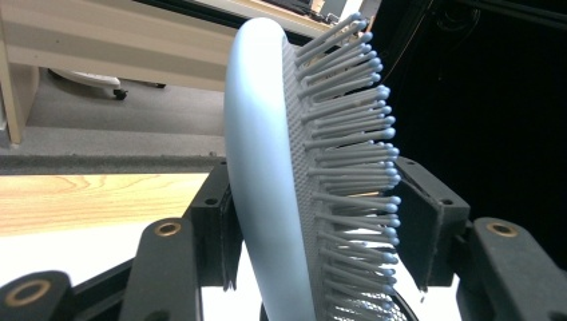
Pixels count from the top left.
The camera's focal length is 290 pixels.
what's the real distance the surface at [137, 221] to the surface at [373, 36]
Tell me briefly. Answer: Somewhere around 1.203 metres.
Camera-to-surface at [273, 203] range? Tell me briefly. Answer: It's roughly 0.069 metres from the lens.
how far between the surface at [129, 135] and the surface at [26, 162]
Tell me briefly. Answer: They're about 0.409 metres apart.
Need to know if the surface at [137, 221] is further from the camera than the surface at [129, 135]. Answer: no
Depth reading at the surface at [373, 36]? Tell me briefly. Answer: Roughly 1.205 metres from the viewpoint.
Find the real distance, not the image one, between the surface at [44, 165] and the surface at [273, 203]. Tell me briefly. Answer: About 1.351 metres.
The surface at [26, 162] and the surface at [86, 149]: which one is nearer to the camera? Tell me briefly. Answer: Looks like the surface at [26, 162].
